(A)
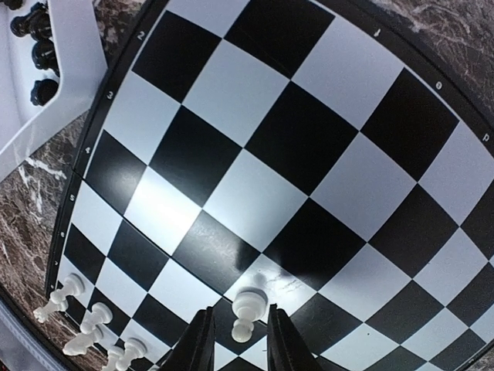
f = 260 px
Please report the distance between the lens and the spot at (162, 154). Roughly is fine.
About 4 inches.
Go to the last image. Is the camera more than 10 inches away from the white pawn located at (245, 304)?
No.
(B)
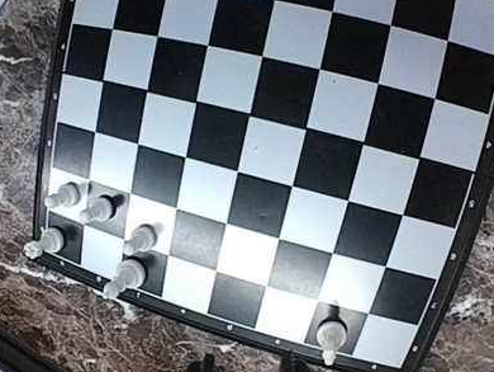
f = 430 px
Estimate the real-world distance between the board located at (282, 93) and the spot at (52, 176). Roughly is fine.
About 6 inches.
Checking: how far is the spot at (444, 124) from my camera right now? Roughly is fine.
About 8 inches.
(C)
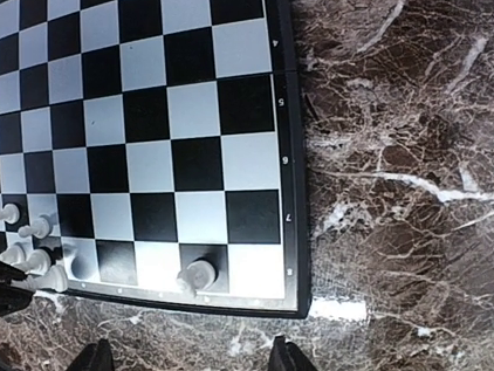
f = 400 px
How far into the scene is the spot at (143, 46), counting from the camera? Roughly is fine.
About 9 inches.
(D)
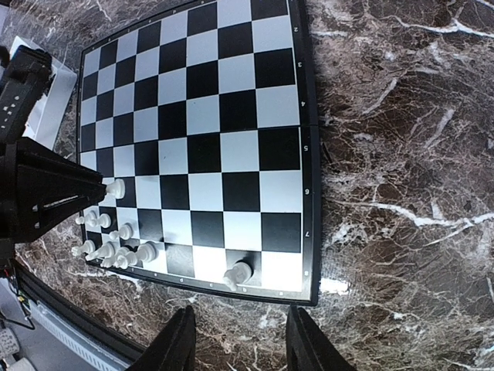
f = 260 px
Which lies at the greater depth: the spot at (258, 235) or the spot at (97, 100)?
The spot at (97, 100).
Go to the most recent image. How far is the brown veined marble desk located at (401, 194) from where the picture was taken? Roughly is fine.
About 7 inches.
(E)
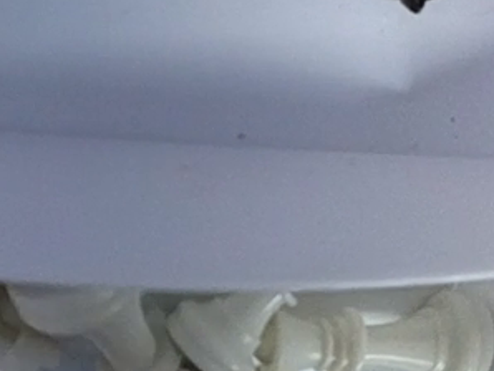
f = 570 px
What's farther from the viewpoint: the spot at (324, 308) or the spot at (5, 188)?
The spot at (324, 308).
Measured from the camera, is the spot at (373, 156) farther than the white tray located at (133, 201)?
Yes.
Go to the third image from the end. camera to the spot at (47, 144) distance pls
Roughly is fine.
About 10 inches.
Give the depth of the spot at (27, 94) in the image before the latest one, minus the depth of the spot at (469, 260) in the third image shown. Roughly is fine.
-5 inches.
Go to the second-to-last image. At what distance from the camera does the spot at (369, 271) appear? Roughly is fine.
About 7 inches.
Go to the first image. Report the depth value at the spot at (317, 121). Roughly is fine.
About 4 inches.
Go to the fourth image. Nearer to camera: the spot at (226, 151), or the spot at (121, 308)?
The spot at (226, 151).
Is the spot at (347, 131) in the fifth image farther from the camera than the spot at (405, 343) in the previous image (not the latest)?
No.
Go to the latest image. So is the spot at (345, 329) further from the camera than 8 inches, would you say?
No.
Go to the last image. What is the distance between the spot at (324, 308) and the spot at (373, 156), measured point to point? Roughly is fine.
About 1 inch.
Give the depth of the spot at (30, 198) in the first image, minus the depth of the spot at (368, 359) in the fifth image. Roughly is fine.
3 inches.
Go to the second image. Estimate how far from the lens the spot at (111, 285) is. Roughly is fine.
About 10 inches.
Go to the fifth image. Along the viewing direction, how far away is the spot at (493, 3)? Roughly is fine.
About 3 inches.
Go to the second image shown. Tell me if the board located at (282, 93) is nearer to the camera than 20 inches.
Yes.
